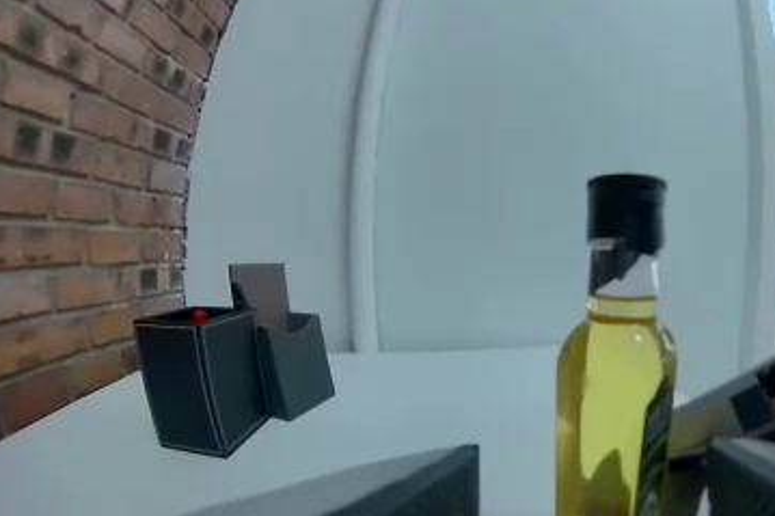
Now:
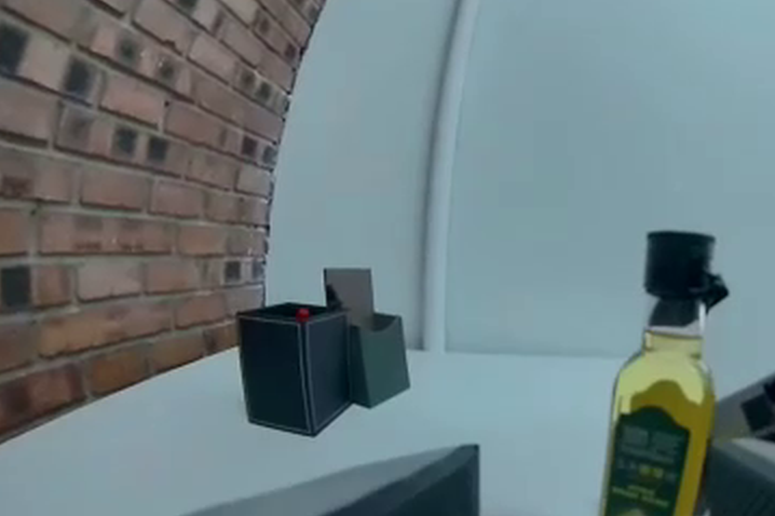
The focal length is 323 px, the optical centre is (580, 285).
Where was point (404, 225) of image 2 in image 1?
[327, 217]
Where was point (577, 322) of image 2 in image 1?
[520, 312]
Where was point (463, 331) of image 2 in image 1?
[395, 329]
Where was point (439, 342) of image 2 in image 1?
[371, 342]
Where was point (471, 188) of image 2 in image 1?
[399, 173]
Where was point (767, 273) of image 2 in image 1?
[714, 252]
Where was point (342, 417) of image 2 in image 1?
[258, 433]
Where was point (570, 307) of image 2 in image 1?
[512, 297]
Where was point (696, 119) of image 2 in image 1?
[637, 97]
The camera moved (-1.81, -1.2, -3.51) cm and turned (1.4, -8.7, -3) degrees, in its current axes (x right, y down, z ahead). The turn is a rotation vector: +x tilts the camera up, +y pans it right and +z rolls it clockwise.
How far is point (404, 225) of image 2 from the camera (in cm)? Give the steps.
Same point in image 1: (327, 217)
Lens distortion: too large to triangulate
Depth by eye ≈ 57.9 cm
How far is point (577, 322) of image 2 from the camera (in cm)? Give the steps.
Same point in image 1: (520, 312)
Lens distortion: small
With the camera's turn undone = (520, 312) rotated by (-1.4, 8.7, 3) degrees = (568, 318)
Shift in x = 568 - 577 = -9 px, too small to triangulate
Depth by eye ≈ 65.6 cm
